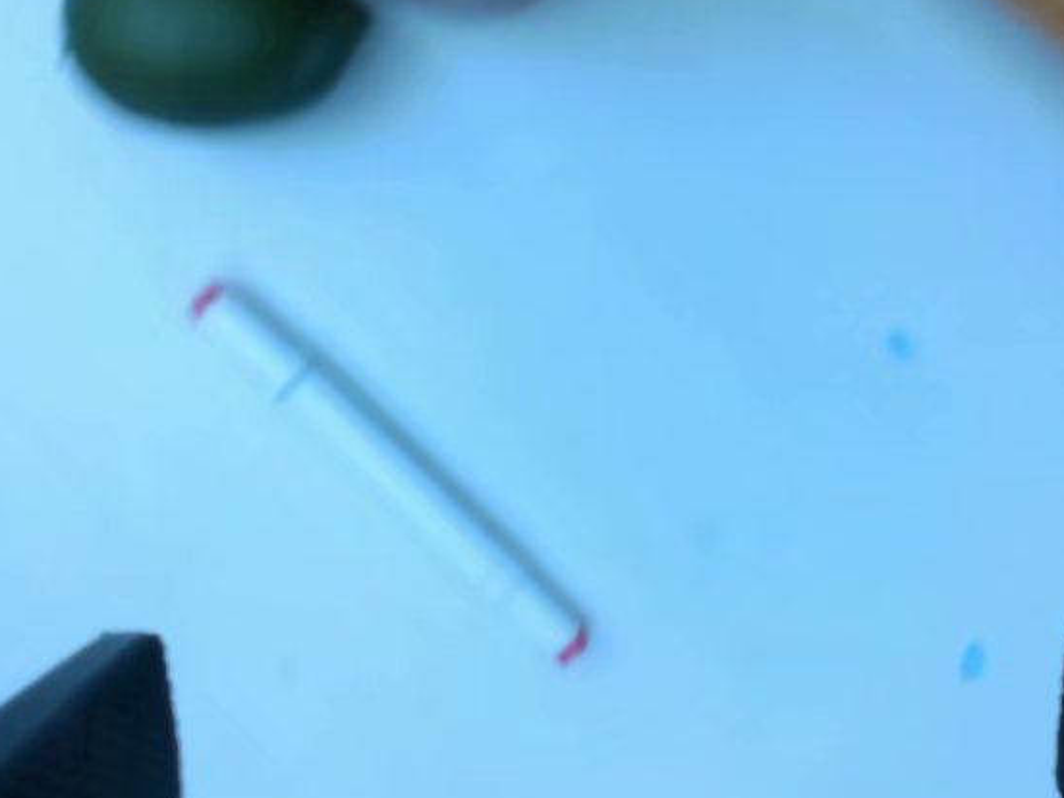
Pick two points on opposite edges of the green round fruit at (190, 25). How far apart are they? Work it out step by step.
Actual span ≈ 7.7 cm
Opposite edges: (64, 25), (369, 25)
Span in the image = 369 - 64 = 305 px
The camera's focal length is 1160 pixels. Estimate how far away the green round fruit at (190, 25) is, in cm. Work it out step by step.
Depth = focal length · actual span / span in the image = 1160 · 7.7 / 305 = 29.3 cm
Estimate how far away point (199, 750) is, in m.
0.351
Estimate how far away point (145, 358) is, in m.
0.340
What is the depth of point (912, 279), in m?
0.349
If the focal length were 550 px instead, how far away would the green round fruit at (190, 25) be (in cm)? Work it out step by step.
Depth = focal length · actual span / span in the image = 550 · 7.7 / 305 = 13.9 cm
